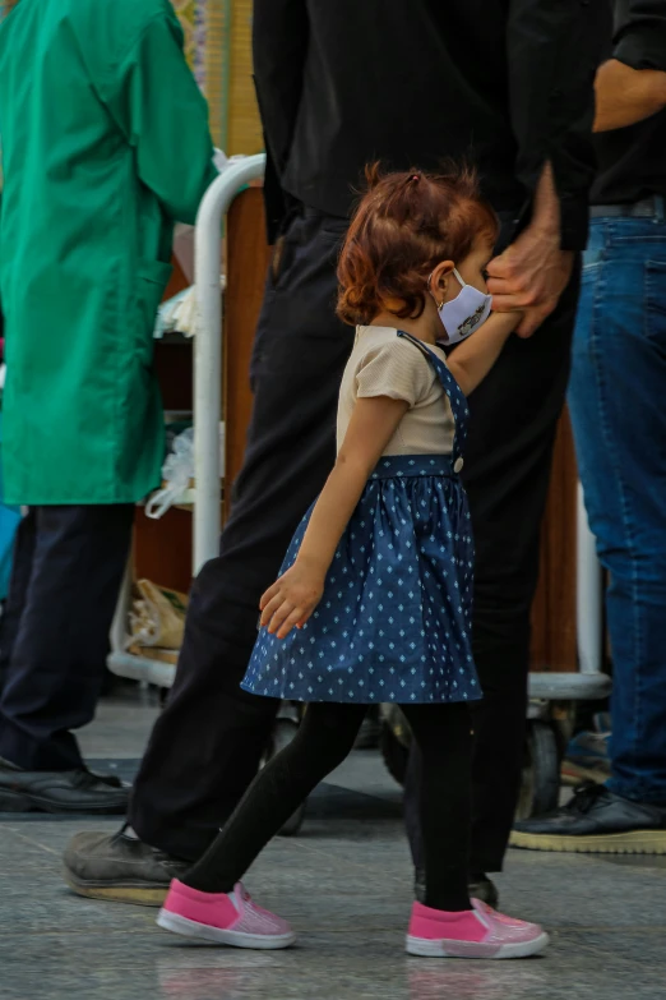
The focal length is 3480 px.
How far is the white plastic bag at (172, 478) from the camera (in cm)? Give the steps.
Edges: (192, 427), (155, 519)
Real size ≈ 22.2 cm
Size in the image = √((192 - 155)² + (519 - 427)²) = 99 px
Depth = focal length · real size / size in the image = 3480 · 22.2 / 99 = 780.4 cm
